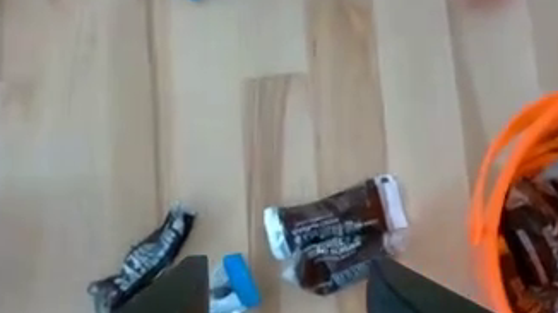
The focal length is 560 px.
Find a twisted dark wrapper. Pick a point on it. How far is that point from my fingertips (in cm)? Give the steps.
Where the fingertips would meet: at (290, 281), depth ~ 11.0 cm
Twisted dark wrapper: at (144, 260), depth ~ 32.7 cm
Ahead = object depth - fingertip depth = 32.7 - 11.0 = 21.7 cm
Right of the fingertips ~ -6.6 cm
Down from the fingertips ~ 2.6 cm
Distance = sqrt(ahead**2 + right**2 + down**2) = sqrt(21.7**2 + (-6.6)**2 + 2.6**2) = 22.8 cm
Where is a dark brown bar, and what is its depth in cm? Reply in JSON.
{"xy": [336, 224], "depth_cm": 31.8}
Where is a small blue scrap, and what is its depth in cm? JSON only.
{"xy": [235, 288], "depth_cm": 31.4}
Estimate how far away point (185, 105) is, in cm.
35.5
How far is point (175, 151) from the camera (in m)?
0.352
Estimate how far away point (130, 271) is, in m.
0.325
